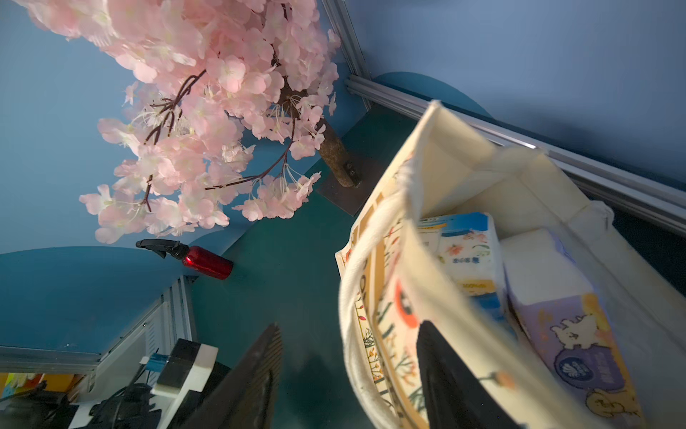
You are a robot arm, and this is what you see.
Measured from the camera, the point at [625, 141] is 0.302 metres away.
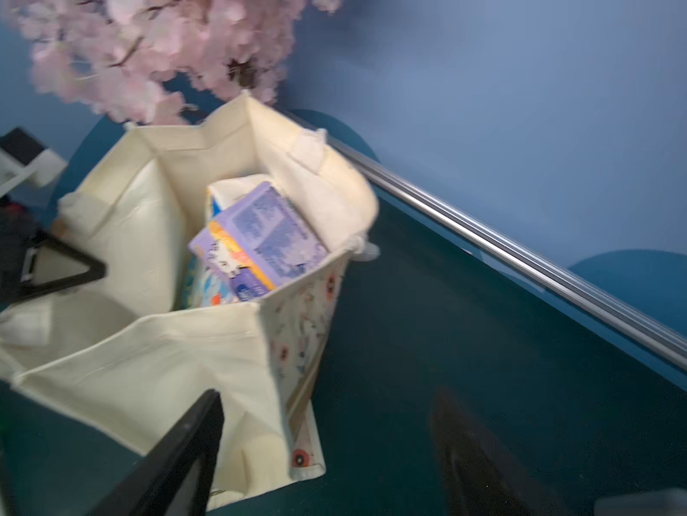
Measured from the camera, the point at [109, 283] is 0.300 metres away.
